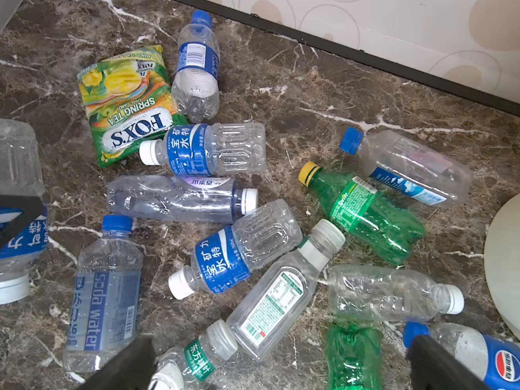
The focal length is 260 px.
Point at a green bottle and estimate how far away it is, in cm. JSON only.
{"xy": [354, 205], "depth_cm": 30.7}
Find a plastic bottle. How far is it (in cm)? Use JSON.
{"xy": [233, 252], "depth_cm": 29.3}
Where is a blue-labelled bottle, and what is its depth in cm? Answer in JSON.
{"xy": [422, 173], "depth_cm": 32.5}
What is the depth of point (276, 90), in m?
0.406
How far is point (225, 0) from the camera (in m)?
0.455
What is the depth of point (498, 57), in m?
0.377
